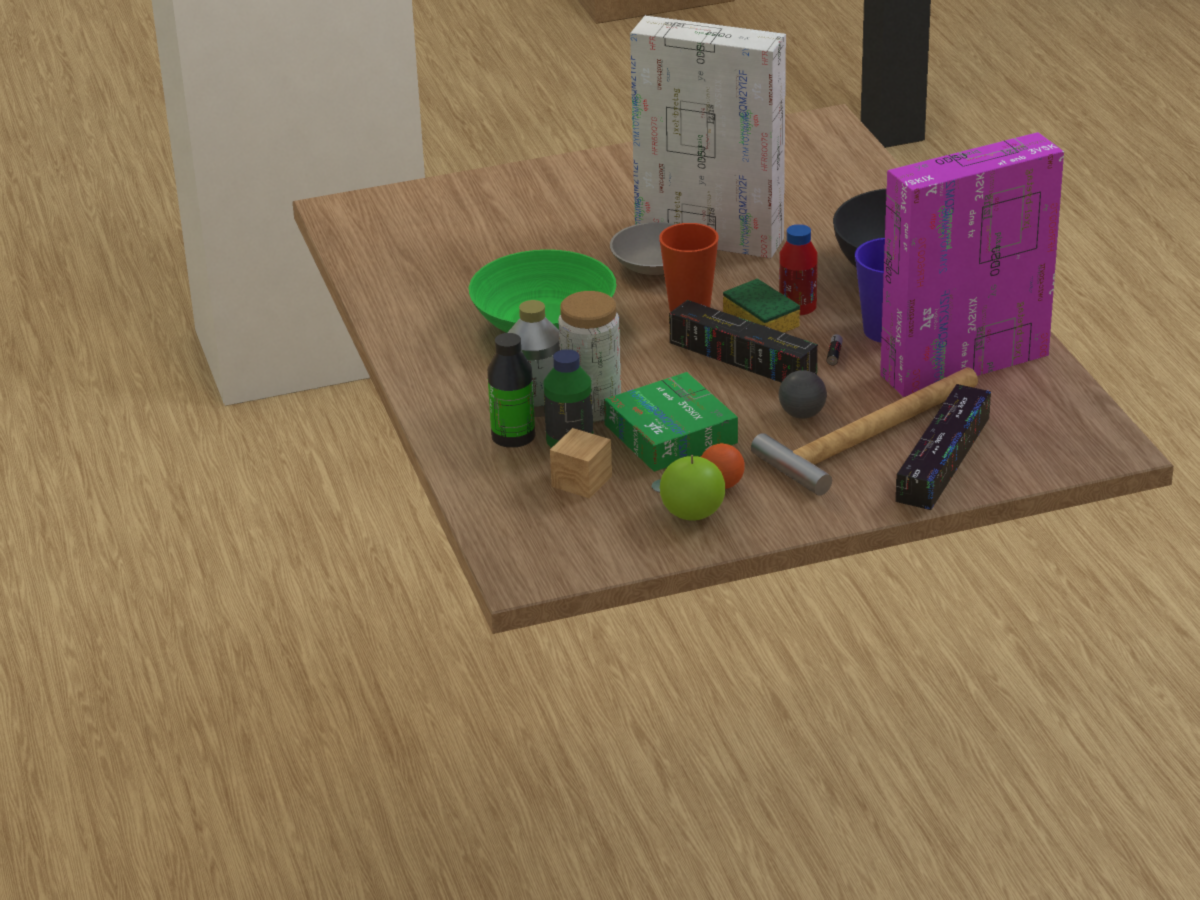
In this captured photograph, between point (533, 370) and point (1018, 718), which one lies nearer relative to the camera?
point (533, 370)

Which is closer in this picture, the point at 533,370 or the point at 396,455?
the point at 533,370

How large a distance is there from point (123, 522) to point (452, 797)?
93.1cm

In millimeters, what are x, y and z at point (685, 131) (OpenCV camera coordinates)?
(109, -406, 3403)

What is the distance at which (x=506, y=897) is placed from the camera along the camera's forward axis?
3735 millimetres

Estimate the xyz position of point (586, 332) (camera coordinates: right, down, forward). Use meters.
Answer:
(-0.016, -0.135, 3.076)

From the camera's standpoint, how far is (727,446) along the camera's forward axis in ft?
9.87

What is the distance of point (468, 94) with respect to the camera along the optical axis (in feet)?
19.15

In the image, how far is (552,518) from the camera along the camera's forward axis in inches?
117.75

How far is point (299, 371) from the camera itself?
4.82 meters

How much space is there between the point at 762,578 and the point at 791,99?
173.5 cm

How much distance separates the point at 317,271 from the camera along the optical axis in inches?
185.96

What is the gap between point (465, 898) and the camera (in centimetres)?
373.6

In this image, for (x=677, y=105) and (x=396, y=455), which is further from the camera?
(x=396, y=455)

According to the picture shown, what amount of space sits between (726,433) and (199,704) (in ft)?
4.39

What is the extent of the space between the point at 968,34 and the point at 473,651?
2.43 m

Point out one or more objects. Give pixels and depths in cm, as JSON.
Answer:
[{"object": "sponge", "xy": [762, 306], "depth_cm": 330.0}, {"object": "bottle", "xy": [799, 268], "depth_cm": 330.3}]

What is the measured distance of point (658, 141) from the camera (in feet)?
11.24
